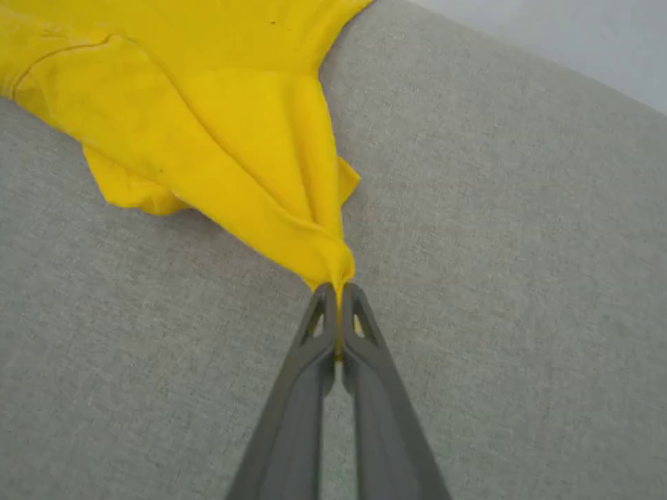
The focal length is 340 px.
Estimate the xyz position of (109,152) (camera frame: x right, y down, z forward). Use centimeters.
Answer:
(-10.7, -4.7, 16.3)

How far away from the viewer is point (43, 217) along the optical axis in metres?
0.174

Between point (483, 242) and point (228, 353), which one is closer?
point (228, 353)

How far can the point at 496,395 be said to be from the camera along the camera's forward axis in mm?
175

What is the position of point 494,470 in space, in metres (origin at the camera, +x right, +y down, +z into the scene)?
(0.078, 0.107, 0.162)

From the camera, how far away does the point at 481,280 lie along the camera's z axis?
20.0 cm

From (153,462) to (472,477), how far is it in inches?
5.71

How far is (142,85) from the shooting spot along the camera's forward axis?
177 mm

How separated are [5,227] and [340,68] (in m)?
0.226

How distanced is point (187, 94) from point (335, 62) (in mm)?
121

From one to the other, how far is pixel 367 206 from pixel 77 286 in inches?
6.13

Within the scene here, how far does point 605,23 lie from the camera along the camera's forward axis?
363 mm

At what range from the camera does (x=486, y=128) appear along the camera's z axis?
9.93 inches

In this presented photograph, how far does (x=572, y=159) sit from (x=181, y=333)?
29.2 cm

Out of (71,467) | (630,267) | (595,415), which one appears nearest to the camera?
(71,467)

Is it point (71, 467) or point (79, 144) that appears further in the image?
point (79, 144)

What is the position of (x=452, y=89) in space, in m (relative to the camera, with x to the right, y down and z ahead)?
(0.090, -0.122, 0.256)

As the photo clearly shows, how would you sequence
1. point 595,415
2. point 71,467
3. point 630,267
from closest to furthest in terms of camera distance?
point 71,467, point 595,415, point 630,267

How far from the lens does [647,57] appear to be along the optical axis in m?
0.372

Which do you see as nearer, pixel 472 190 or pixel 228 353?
pixel 228 353

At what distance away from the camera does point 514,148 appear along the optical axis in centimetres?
25.0

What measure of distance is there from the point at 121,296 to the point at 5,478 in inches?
3.42

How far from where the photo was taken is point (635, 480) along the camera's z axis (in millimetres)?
168
